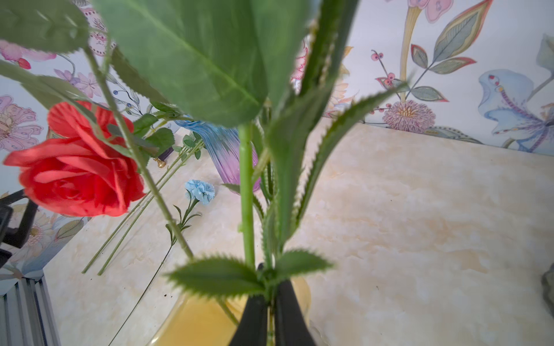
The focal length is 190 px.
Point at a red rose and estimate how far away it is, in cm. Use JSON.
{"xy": [78, 178], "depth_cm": 13.5}
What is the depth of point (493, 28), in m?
0.257
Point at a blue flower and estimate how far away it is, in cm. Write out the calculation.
Position in the image: (200, 189)
Edge pixels: (188, 180), (212, 198)
Span in the image = √((212 − 188)² + (198 − 180)²) = 30 px
Physical span ≈ 6.9 cm
Depth = focal length × physical span ÷ span in the image = 190 × 6.9 ÷ 30 = 43.7 cm
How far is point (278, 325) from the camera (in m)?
0.066
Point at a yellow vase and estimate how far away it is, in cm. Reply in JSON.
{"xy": [197, 325], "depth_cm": 14.0}
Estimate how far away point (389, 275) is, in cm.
29.1
